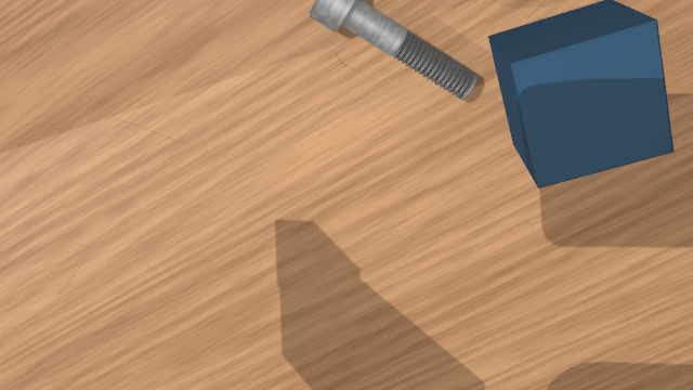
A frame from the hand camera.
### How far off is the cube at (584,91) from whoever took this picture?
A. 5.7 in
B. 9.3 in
A. 5.7 in

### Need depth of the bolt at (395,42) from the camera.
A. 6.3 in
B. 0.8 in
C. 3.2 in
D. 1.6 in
A. 6.3 in

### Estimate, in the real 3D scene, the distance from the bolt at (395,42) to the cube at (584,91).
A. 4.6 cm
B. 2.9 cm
A. 4.6 cm

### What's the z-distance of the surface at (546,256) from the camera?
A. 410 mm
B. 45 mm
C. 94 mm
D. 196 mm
D. 196 mm

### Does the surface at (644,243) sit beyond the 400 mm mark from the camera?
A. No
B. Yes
A. No

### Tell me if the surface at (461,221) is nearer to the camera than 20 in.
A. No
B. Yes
B. Yes

